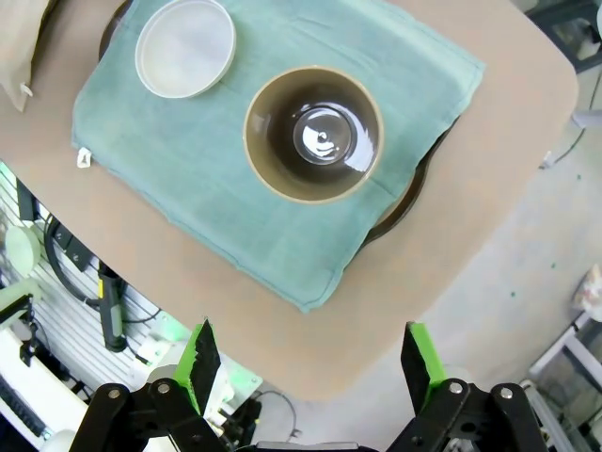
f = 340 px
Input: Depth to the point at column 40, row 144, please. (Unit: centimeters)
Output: 39.6 centimeters
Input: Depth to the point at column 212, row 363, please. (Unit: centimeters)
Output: 12.9 centimeters
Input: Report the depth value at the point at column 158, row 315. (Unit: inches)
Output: 24.4 inches
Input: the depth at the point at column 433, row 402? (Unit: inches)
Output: 3.4 inches
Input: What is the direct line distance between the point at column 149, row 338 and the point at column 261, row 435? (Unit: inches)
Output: 54.2 inches
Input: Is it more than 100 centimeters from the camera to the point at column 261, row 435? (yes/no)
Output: yes
